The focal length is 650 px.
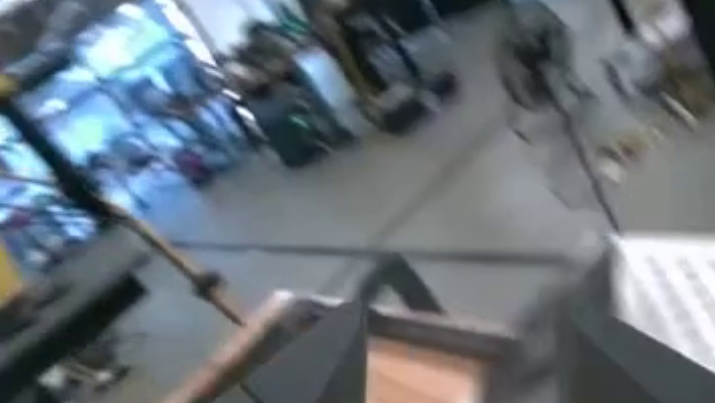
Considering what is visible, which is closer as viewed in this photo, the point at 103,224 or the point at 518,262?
the point at 103,224

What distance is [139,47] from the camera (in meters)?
4.990

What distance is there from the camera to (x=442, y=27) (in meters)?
5.224

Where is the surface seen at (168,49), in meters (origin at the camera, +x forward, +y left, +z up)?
(5.032, 1.407, 1.137)

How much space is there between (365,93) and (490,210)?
239.0 cm

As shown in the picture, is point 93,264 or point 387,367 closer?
point 387,367

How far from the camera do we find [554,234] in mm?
2394

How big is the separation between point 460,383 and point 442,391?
0.017 metres

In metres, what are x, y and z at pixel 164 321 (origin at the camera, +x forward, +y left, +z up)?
(3.606, 1.040, -0.651)

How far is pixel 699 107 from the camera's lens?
100.24 inches

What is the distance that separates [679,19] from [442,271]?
5.702ft

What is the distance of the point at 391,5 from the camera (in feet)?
16.606

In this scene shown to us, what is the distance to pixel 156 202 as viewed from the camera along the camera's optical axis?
516.8cm

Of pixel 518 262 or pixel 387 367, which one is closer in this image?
pixel 387 367

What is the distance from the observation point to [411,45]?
522.6cm

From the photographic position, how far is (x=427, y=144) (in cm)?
421.2

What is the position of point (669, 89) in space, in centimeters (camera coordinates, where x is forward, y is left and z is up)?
(281.2, -138.5, 49.6)

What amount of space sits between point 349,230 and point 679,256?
333.1 cm

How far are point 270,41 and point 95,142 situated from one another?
59.49 inches

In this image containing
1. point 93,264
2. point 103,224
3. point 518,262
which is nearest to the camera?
point 93,264

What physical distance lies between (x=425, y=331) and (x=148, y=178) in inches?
190.39

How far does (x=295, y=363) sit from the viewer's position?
0.257 ft

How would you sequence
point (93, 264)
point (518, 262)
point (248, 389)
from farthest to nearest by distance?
point (518, 262), point (93, 264), point (248, 389)
